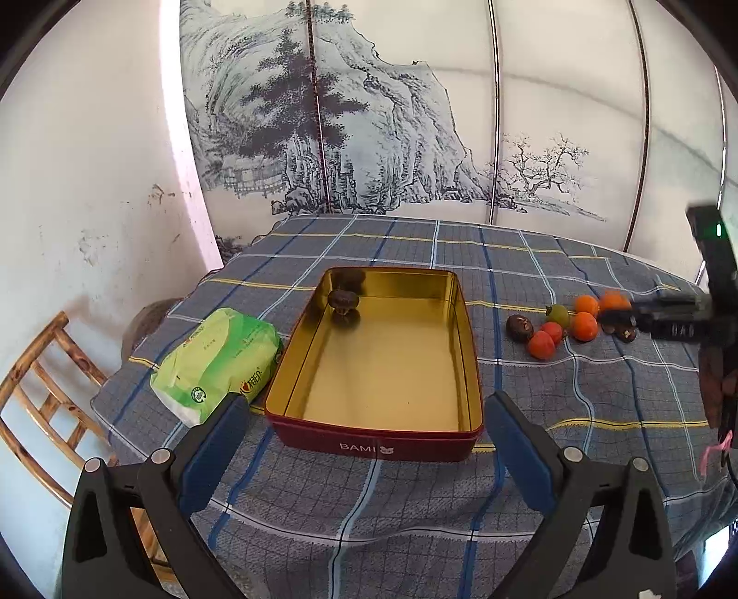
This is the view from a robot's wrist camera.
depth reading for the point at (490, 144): 624mm.
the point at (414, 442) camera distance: 192mm.
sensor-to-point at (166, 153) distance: 709mm.
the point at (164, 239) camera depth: 813mm.
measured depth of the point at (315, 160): 739mm.
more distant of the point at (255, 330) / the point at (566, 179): The point at (566, 179).
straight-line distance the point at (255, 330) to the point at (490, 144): 743mm.
